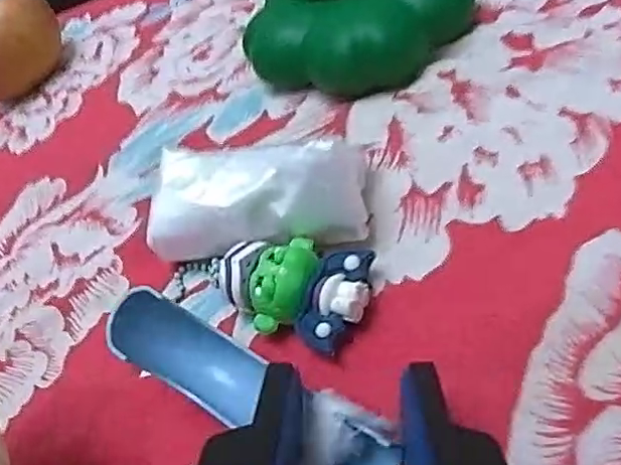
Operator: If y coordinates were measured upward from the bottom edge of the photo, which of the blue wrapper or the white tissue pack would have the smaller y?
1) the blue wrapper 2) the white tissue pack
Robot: 1
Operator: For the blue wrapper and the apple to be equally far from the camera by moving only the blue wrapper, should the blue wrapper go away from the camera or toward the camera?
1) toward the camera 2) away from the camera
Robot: 2
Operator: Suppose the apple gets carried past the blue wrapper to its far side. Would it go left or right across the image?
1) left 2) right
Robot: 2
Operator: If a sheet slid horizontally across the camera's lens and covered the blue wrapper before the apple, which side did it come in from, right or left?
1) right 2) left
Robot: 1
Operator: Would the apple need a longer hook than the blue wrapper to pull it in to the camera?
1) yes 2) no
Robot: 1
